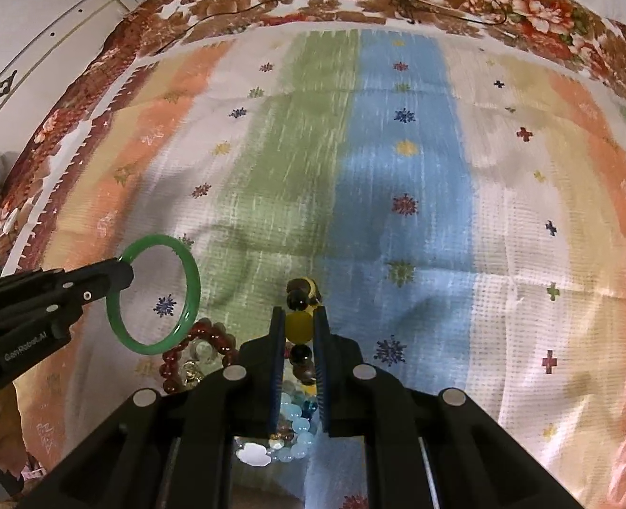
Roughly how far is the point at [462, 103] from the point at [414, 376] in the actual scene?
About 29.7 cm
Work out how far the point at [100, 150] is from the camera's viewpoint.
About 35.2 cm
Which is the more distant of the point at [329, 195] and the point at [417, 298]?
The point at [329, 195]
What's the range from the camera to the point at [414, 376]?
About 18.2 cm
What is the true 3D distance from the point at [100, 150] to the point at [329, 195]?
About 38.6 cm
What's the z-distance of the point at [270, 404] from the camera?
About 6.9 cm
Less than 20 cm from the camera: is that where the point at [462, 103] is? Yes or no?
No
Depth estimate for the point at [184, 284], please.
About 23.7 cm
